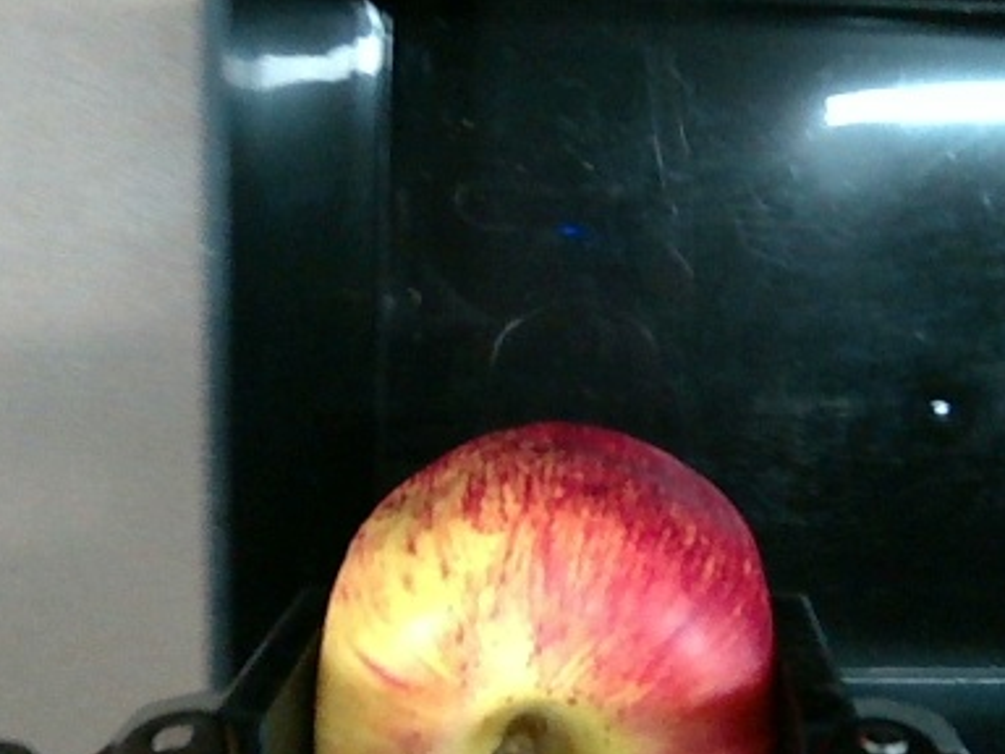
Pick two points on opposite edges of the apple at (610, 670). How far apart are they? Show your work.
Actual span ≈ 6.0 cm
Edge pixels: (320, 670), (773, 670)
Apparent span = 773 - 320 = 453 px
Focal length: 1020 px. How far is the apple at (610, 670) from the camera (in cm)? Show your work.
Distance = focal length × actual span / apparent span = 1020 × 6.0 / 453 = 13.5 cm
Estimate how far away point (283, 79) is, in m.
0.191
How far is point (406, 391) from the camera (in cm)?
26.7
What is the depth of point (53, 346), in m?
0.266
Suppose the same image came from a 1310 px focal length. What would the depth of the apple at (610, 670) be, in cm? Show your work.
Distance = focal length × actual span / apparent span = 1310 × 6.0 / 453 = 17.4 cm
